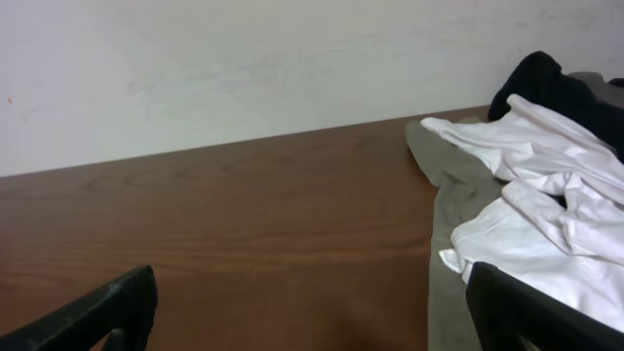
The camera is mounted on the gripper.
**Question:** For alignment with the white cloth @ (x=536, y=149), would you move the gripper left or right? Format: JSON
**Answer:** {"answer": "right"}

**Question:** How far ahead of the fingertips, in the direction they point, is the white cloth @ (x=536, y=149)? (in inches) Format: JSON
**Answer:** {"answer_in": 10.4}

